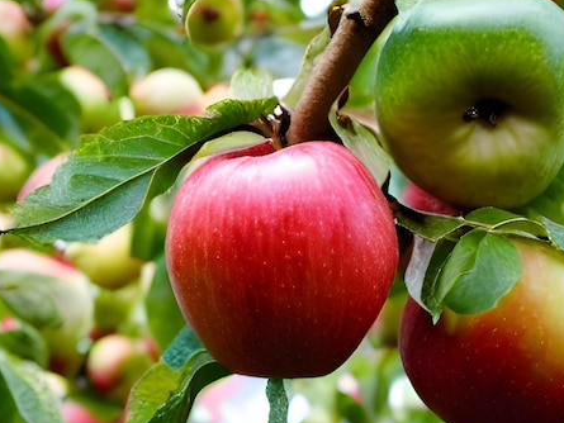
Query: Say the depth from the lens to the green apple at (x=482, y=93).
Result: About 47.2 cm.
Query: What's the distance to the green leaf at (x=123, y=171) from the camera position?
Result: About 46.6 cm.
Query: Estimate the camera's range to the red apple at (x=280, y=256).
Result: About 44.0 cm.
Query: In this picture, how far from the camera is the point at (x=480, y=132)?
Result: About 47.8 cm.
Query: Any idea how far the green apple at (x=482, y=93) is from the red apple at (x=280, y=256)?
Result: About 9.3 cm.
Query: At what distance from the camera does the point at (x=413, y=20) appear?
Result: About 46.9 cm.
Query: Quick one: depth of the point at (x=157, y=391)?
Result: About 51.8 cm.
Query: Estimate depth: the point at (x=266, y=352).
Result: About 45.4 cm.
